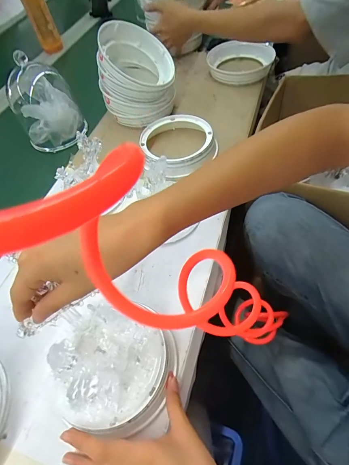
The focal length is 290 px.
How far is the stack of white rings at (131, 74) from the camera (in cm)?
60.6
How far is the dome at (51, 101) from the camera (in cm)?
61.0
